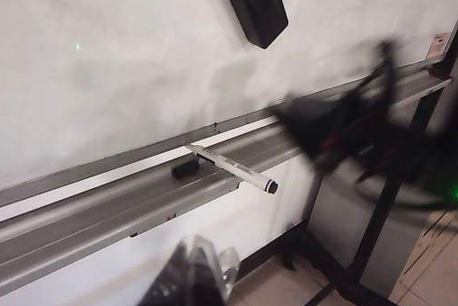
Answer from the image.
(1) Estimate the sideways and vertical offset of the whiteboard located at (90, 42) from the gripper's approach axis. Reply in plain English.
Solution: Aligning the claw with the whiteboard located at (90, 42) in gripper coordinates takes 111 mm to the left and 52 mm down.
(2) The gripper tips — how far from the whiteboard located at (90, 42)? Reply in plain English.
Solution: From the end effector fingertips to the whiteboard located at (90, 42) it is 292 mm.
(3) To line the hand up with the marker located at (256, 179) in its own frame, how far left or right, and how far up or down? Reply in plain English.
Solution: The in-plane displacement from the gripper axis to the marker located at (256, 179) amounts to 41 mm to the right and 236 mm down.
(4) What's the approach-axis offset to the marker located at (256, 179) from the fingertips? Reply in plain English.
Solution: Counting only the direction the gripper points, the marker located at (256, 179) is ahead of the jaw tips by 304 mm.
